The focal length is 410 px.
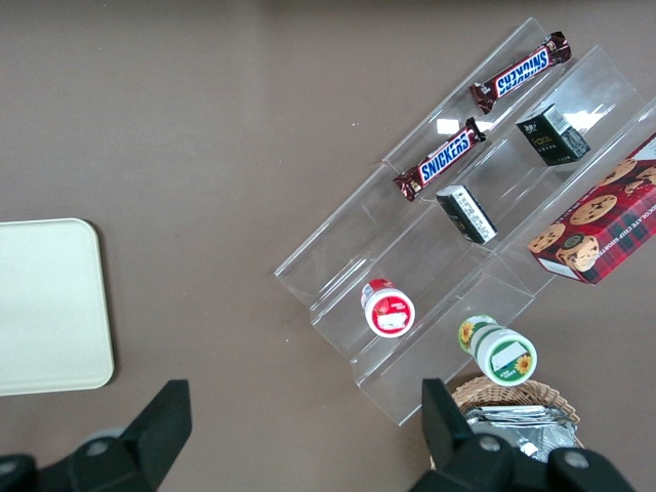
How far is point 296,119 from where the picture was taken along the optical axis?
58.7 centimetres

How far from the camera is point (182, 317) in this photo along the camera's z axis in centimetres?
61.8

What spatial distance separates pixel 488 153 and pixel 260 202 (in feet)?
1.082

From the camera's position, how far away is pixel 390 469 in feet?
2.175

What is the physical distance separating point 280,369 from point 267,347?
4.0 cm

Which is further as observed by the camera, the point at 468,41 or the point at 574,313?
the point at 574,313

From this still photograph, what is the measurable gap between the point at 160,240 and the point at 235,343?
7.55 inches

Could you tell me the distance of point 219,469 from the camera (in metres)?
0.650

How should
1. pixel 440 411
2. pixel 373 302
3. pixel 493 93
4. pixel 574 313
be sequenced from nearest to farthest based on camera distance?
pixel 440 411
pixel 373 302
pixel 493 93
pixel 574 313

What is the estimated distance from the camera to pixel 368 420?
649 millimetres

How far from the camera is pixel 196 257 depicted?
0.607 meters

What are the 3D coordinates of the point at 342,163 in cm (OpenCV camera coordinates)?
(1.3, -11.7, 59.9)

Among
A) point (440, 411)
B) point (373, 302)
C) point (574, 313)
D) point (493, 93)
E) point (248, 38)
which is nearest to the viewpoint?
point (440, 411)

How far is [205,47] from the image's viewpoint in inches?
22.45

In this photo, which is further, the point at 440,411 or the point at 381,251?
the point at 381,251

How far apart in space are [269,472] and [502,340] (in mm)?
464

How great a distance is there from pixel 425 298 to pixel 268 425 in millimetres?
319

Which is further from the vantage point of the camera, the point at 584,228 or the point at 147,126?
the point at 147,126

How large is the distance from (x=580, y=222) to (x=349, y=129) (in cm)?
32.4

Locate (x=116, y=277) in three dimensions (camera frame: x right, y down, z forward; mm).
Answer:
(-323, 51, 606)

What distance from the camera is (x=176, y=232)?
0.601 m

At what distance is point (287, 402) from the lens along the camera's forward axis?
64.0 cm

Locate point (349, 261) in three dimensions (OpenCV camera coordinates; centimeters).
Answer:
(2.2, 2.8, 61.2)
